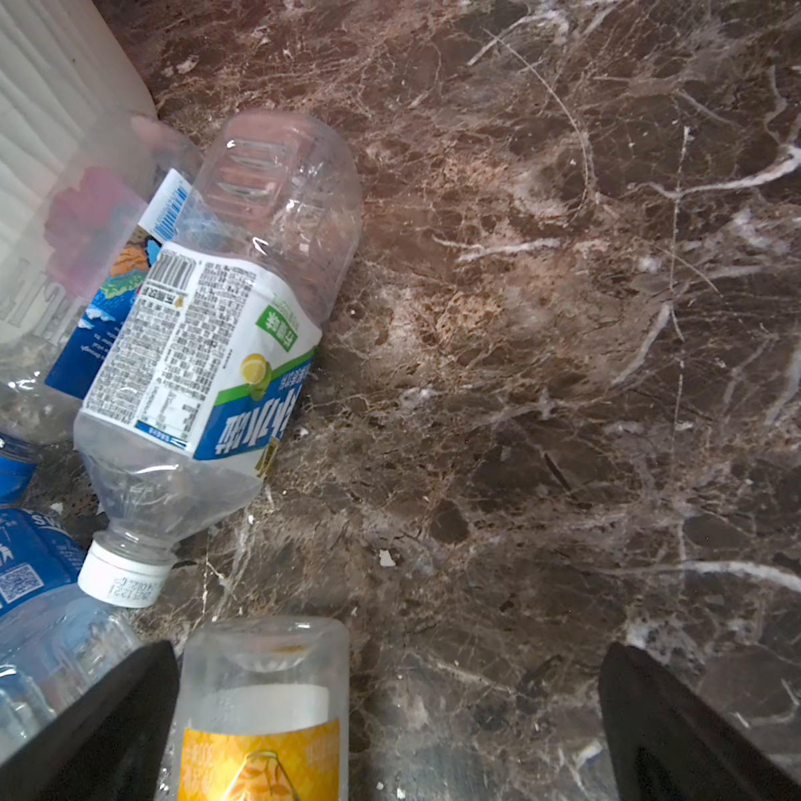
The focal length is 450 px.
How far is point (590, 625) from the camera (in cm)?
17.0
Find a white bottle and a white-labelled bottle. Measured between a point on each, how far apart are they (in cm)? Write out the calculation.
White bottle: pixel (0, 641), depth ≈ 15.6 cm
White-labelled bottle: pixel (196, 390), depth ≈ 16.2 cm
Gap in the image plane ≈ 10.6 cm
Depth gap = 16.2 − 15.6 = 0.6 cm
Distance = √(gap in the image plane² + depth gap²) = √(10.6² + 0.6²) = 10.6 cm
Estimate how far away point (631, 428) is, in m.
0.185
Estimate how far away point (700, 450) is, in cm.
17.8
